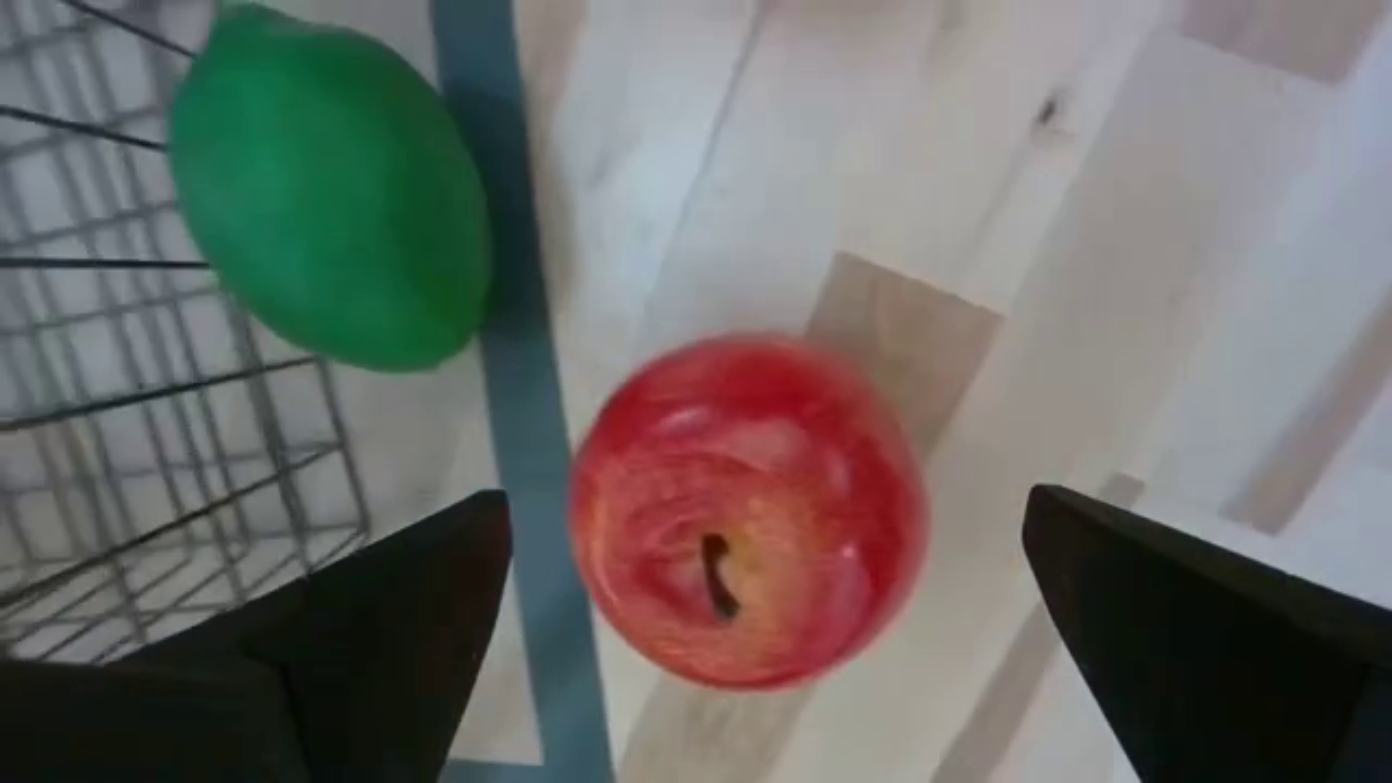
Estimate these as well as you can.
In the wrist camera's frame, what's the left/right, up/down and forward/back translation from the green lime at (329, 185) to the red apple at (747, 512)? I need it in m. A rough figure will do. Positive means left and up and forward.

[-0.09, -0.07, -0.01]

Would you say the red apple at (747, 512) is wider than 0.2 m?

No

